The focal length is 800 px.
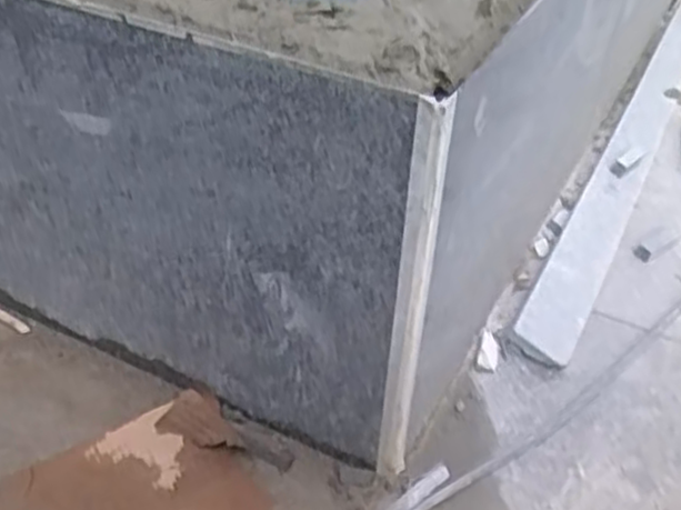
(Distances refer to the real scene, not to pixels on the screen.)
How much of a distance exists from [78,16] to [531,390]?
1.899 ft

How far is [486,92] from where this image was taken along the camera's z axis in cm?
58.4

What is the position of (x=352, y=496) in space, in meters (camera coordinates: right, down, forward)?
(0.012, 0.230, 0.756)

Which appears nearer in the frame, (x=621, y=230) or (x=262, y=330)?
(x=262, y=330)

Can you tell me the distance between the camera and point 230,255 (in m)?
0.681

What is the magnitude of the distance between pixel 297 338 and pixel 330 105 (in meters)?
0.233

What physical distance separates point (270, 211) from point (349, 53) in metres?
0.135

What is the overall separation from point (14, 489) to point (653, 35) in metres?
1.388

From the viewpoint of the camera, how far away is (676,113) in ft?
4.409

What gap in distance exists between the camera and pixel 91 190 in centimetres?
72.4

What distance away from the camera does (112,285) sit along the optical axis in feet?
2.598

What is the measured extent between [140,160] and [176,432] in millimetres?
279

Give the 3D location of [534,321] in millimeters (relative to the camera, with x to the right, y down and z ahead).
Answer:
(223, 77, 920)

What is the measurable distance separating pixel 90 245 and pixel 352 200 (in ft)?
1.029

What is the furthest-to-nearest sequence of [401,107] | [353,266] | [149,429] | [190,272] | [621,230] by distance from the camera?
[621,230] > [149,429] > [190,272] > [353,266] > [401,107]

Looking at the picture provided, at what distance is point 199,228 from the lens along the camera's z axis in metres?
0.675

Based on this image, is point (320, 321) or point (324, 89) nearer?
point (324, 89)

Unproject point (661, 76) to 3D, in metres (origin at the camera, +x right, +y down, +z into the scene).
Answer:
(0.565, -0.314, 1.434)

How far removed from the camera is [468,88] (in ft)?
1.760

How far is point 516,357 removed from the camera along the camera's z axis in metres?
0.901

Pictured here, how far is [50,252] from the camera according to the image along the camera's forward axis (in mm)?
802

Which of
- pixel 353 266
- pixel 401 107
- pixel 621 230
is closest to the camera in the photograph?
pixel 401 107
